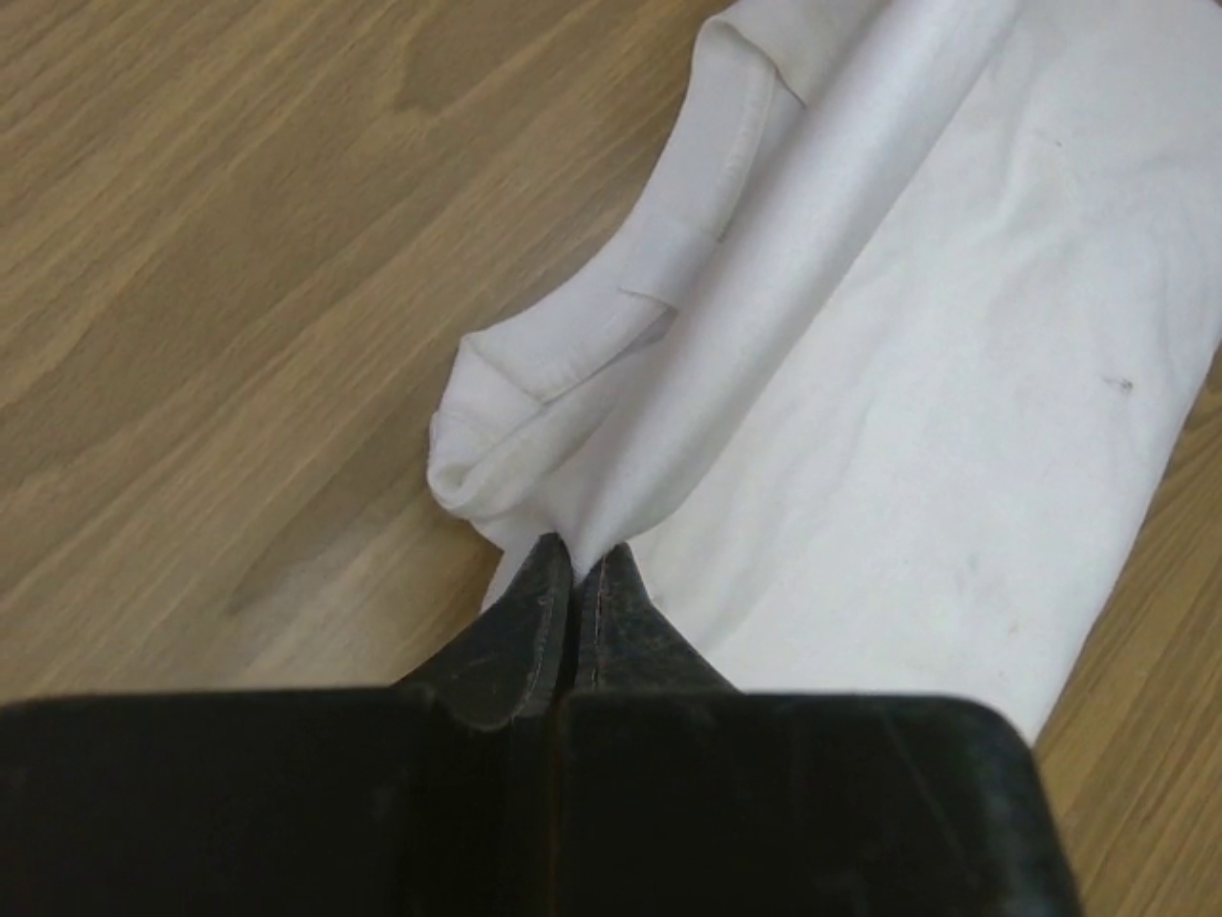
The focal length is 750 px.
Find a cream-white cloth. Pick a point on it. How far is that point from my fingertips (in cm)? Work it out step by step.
Where the fingertips would meet: at (586, 550), depth ≈ 14.9 cm
Cream-white cloth: at (871, 373), depth ≈ 22.4 cm
Forward = object depth - fingertip depth = 22.4 - 14.9 = 7.5 cm
Right of the fingertips ≈ 8.3 cm
Down from the fingertips ≈ -4.5 cm
Total distance = sqrt(forward^2 + right^2 + down^2) = sqrt(7.5^2 + 8.3^2 + (-4.5)^2) = 12.1 cm
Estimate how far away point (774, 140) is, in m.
0.240
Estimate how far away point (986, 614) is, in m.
0.222
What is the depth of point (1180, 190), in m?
0.240
